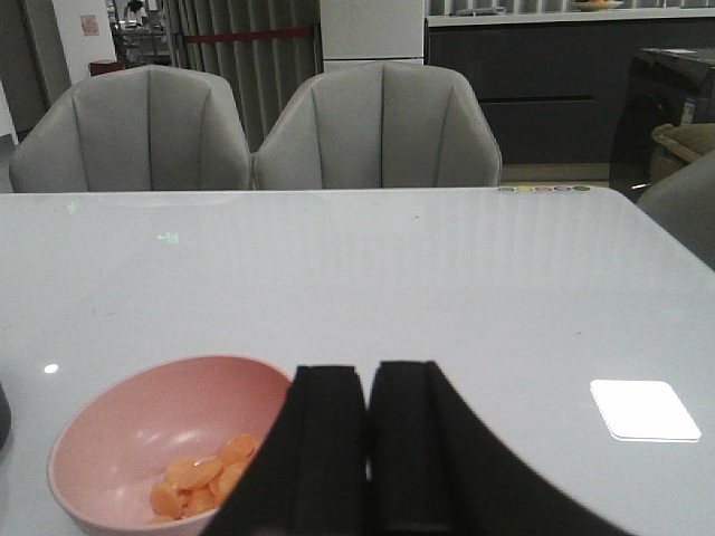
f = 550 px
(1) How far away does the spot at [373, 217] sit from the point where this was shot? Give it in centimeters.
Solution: The spot at [373, 217] sits about 75.4 cm away.
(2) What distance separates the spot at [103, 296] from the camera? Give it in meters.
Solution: Looks like 0.572 m.
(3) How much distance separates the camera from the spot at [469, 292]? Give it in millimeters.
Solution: 553 mm.
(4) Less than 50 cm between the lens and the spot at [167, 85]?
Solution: no
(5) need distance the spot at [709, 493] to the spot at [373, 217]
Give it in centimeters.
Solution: Estimated: 50.7 cm.
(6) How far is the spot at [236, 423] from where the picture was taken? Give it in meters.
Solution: Approximately 0.362 m.
